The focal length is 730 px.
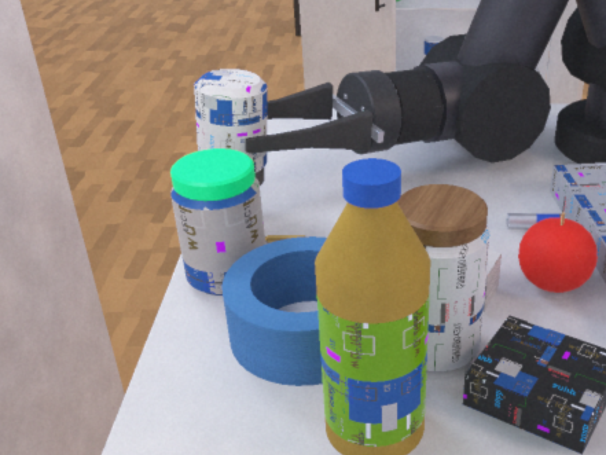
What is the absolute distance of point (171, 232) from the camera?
2133 millimetres

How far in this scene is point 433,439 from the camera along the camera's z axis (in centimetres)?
44.9

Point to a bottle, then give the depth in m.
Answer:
[373, 319], 0.380 m

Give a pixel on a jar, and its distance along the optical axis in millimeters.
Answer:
(232, 113), 610 millimeters

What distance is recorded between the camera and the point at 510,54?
68.4 cm

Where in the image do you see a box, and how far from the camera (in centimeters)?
(543, 382), 44.3 centimeters

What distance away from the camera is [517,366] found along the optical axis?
458 mm

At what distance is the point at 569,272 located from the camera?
1.758ft

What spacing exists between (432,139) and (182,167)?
275 millimetres

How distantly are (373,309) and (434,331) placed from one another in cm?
11.4

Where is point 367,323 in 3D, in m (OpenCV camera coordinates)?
(0.034, 0.050, 0.381)

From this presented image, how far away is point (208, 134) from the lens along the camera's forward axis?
2.054 feet

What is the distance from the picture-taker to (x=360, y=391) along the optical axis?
0.408 metres

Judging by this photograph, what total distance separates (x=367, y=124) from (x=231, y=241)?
0.578 ft

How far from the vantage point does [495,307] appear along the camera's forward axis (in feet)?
1.829

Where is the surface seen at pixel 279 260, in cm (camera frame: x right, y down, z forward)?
(-1.7, 2.5, 55.5)
